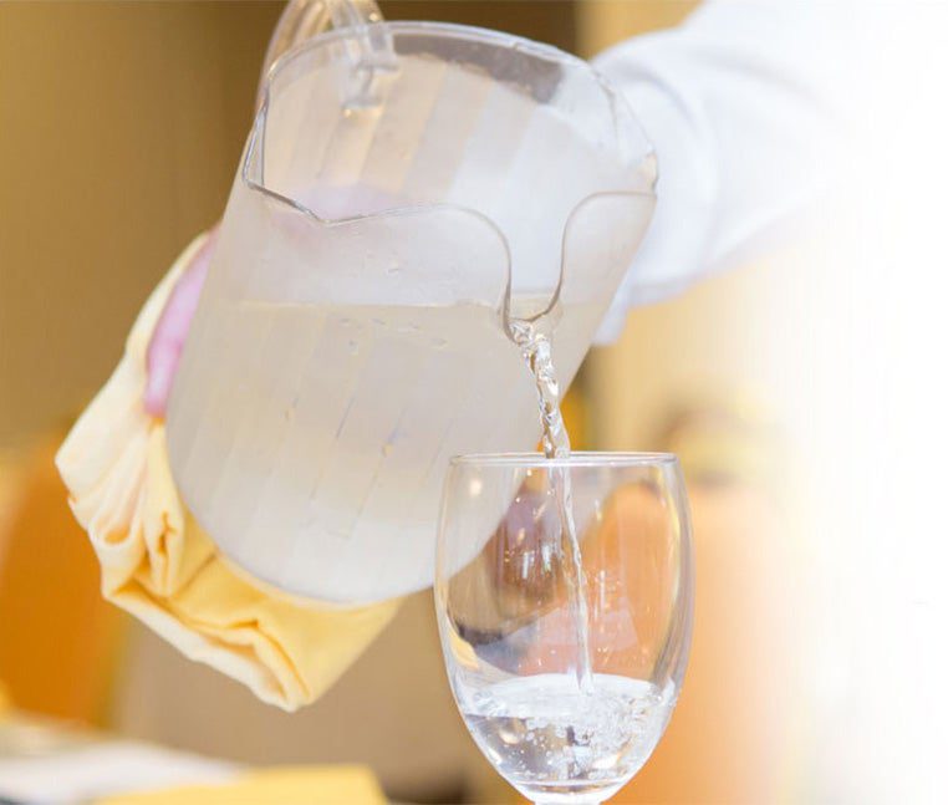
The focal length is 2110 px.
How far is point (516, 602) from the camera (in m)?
0.579
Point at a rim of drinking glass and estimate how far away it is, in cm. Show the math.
Location: (565, 460)
Endpoints: (450, 460), (677, 458)
Span in the image = √((677 − 450)² + (460 − 458)²) = 227 px
True span ≈ 6.4 cm
Distance = focal length × true span ÷ span in the image = 2110 × 6.4 ÷ 227 = 59.5 cm
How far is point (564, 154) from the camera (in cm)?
68.6
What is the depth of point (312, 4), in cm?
71.5
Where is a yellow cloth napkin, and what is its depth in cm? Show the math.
Location: (187, 556)
Endpoints: (90, 407), (306, 702)
Span in the image = √((306 − 90)² + (702 − 407)²) = 366 px
True span ≈ 12.4 cm
Distance = focal length × true span ÷ span in the image = 2110 × 12.4 ÷ 366 = 71.5 cm
